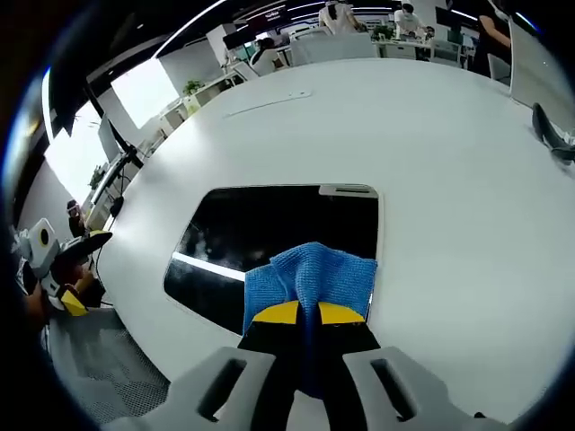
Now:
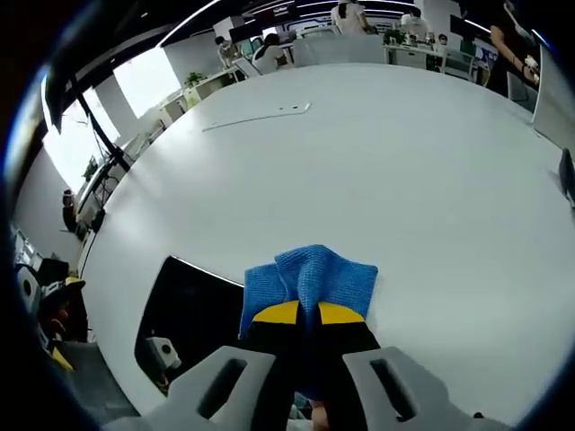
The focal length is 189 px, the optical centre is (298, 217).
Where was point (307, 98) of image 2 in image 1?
[308, 86]
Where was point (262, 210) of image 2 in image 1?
[286, 148]
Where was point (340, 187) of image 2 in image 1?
[340, 129]
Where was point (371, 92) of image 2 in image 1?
[360, 78]
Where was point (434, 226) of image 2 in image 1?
[409, 143]
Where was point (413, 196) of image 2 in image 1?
[392, 130]
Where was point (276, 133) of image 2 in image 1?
[287, 109]
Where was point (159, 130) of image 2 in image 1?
[160, 139]
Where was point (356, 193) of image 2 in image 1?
[351, 131]
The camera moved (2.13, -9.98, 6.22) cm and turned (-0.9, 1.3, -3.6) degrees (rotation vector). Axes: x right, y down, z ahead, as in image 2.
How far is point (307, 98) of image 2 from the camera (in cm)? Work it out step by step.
Match in image 1: (308, 86)
Lens distortion: too large to triangulate
Estimated depth ≈ 38.0 cm
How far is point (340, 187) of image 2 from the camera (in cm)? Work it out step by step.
Match in image 1: (340, 129)
Lens distortion: too large to triangulate
Estimated depth ≈ 19.5 cm
